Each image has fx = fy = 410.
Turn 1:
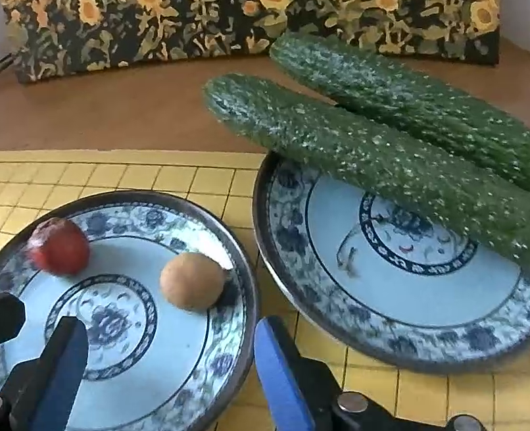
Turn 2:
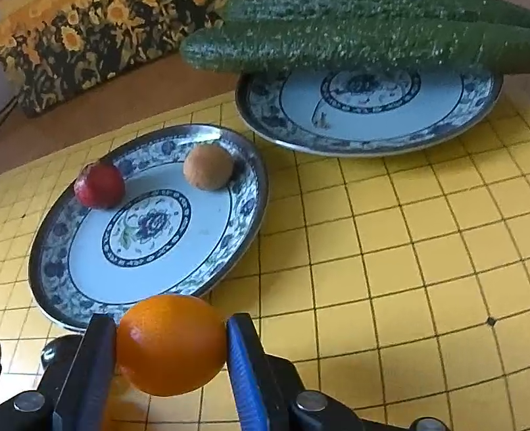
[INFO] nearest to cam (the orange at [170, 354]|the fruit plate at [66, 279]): The orange.
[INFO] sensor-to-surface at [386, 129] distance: 215 mm.
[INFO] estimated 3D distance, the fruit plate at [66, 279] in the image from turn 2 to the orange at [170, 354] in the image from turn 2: 135 mm.
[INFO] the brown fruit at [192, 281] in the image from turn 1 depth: 161 mm.
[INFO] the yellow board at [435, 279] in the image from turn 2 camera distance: 157 mm.
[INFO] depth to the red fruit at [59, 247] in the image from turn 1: 172 mm.
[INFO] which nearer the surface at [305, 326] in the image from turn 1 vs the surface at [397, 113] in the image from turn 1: The surface at [305, 326] in the image from turn 1.
